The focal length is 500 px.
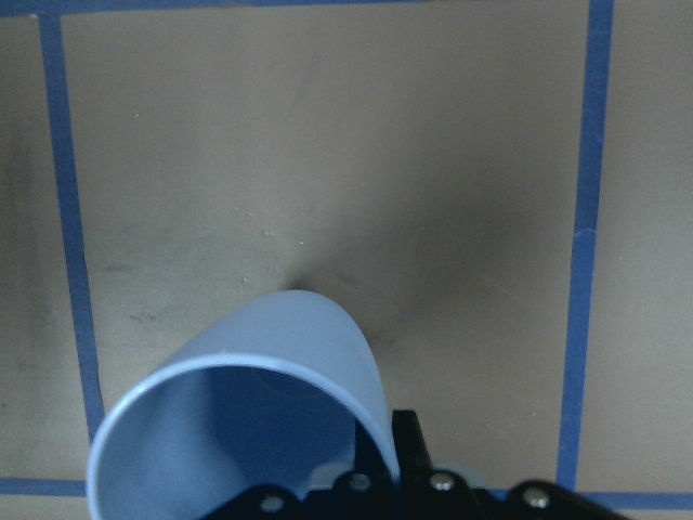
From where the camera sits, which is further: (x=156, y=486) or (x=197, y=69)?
(x=197, y=69)

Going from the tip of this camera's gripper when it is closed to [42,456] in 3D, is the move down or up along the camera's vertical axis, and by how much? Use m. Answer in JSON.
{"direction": "down", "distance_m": 0.045}

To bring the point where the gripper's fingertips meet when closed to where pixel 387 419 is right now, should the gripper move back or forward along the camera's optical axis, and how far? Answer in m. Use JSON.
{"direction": "back", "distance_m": 0.019}

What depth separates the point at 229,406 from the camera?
7.74 inches

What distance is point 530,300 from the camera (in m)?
0.231

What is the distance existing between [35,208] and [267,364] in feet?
0.579

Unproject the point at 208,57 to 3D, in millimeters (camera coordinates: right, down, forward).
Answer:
(-63, -86, 217)

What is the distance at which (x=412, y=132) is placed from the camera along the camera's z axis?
0.720 feet

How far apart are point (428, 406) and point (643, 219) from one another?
0.429 feet

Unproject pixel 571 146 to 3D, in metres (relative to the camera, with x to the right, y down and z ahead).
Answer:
(0.095, -0.048, 0.217)

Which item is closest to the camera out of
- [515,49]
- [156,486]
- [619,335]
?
[156,486]

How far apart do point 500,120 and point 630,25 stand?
64mm

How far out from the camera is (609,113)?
0.700ft

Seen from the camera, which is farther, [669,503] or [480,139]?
[669,503]

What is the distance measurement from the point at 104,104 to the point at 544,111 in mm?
194

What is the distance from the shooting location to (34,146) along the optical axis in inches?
9.03

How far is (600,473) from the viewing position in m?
0.247

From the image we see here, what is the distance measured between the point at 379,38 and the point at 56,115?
0.149 meters

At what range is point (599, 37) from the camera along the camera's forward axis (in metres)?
0.208

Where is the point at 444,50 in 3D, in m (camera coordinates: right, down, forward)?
(0.039, -0.087, 0.212)

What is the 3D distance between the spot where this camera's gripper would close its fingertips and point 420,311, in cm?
8.5

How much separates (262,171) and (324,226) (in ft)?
0.122

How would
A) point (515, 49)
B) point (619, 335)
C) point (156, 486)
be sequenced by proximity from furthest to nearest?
point (619, 335)
point (515, 49)
point (156, 486)

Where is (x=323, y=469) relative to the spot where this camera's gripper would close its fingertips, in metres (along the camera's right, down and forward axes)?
(-0.021, 0.016, 0.019)

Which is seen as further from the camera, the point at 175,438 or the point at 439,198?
the point at 439,198

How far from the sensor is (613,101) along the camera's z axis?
0.212 meters

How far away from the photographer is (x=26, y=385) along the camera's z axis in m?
0.254
